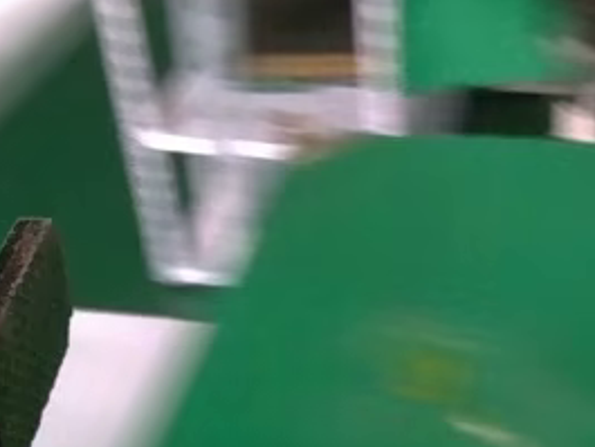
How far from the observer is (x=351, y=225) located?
728 mm

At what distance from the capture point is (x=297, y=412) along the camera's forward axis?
23.01 inches

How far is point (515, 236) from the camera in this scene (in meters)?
0.704

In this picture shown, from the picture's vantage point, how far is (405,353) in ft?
2.025

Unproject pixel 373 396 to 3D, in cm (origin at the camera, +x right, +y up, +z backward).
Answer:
(4.6, -10.3, -58.9)

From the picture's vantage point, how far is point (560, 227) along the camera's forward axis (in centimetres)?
70.6

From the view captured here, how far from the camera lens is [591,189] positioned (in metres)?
0.745

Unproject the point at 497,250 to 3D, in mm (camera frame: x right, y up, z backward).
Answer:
(142, -19, -693)

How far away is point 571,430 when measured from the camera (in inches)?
21.93

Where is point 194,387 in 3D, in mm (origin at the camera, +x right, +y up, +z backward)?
(-63, -100, -605)

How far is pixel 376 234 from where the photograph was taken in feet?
2.348

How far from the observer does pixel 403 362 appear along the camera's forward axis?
2.001 ft
